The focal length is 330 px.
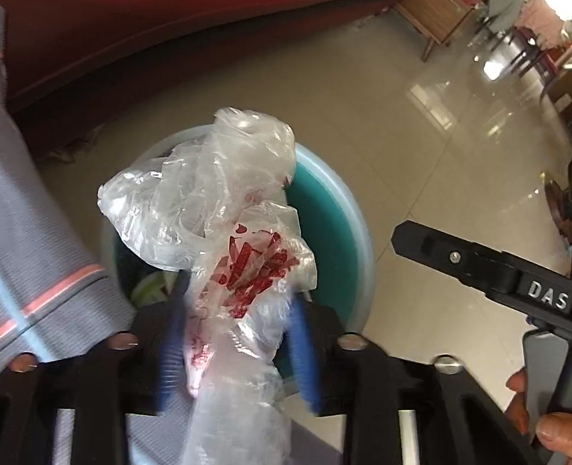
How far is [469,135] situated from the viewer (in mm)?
1381

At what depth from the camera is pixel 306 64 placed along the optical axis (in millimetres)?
1028

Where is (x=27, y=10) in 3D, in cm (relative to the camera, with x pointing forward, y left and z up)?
(24.1, 30.8, 27.0)

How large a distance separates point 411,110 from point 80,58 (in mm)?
1217

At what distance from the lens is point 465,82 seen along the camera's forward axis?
1.659 metres

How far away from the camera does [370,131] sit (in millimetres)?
1042

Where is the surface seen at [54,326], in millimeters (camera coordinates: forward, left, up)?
(127, 109, -49)

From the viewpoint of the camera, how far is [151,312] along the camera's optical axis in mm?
86

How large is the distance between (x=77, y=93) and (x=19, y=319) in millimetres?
428

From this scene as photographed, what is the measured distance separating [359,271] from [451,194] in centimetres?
100.9

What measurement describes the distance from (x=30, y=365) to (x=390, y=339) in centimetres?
85.6

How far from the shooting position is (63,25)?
28.2 centimetres

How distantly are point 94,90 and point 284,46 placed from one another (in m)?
0.779

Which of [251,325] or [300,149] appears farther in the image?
[300,149]

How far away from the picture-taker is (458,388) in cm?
6.1

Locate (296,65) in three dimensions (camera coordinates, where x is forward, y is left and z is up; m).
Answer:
(1.001, -0.049, 0.549)

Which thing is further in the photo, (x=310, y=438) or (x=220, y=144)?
(x=310, y=438)

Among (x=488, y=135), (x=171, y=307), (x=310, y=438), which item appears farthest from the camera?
(x=488, y=135)

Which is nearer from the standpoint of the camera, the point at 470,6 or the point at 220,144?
the point at 220,144

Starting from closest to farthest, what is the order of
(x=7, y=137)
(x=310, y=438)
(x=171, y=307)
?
(x=171, y=307) < (x=7, y=137) < (x=310, y=438)

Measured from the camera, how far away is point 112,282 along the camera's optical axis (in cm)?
15.9

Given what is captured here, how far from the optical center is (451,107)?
1.411m

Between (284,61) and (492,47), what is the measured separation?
3.057 meters
